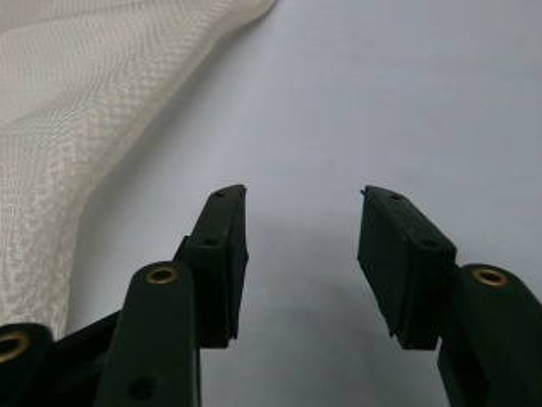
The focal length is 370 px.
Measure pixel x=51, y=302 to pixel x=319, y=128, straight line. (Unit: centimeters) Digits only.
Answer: 12.4
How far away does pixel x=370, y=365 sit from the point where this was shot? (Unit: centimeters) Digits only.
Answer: 10.7
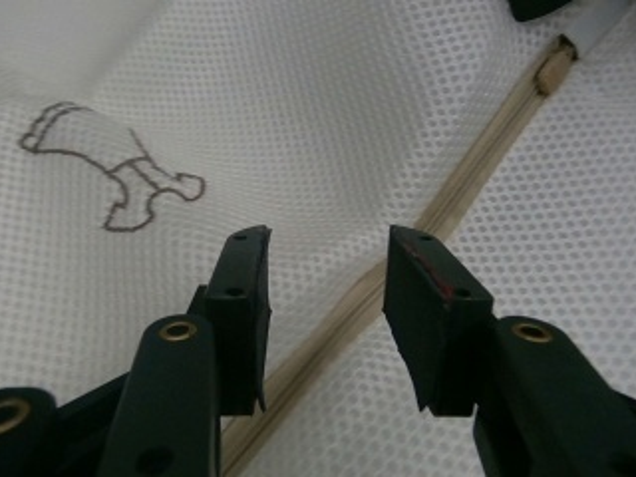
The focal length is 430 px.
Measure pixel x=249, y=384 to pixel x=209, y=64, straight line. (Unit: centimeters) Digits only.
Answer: 19.4
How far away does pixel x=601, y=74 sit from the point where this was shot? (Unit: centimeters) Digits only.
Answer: 19.2
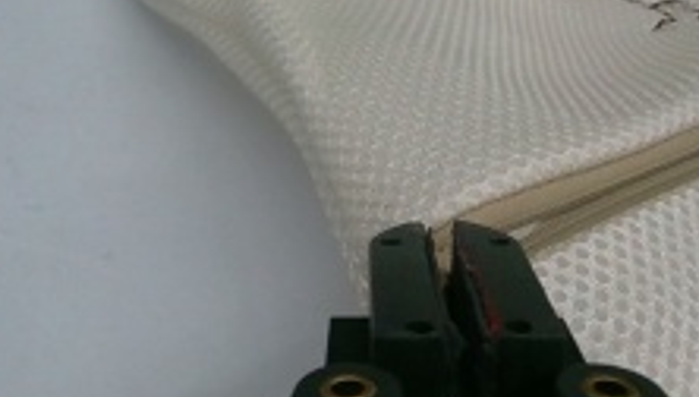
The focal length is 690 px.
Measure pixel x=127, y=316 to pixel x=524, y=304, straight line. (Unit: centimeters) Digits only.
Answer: 15.2
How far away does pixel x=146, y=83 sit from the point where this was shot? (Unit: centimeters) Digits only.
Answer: 27.2
